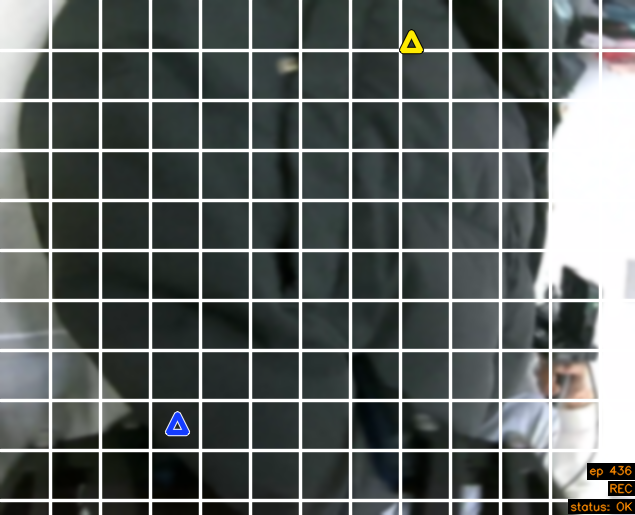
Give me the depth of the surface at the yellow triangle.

151 mm.

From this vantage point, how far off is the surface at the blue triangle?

Roughly 71 mm from the viewpoint.

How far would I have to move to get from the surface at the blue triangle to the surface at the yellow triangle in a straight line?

Close to 210 mm.

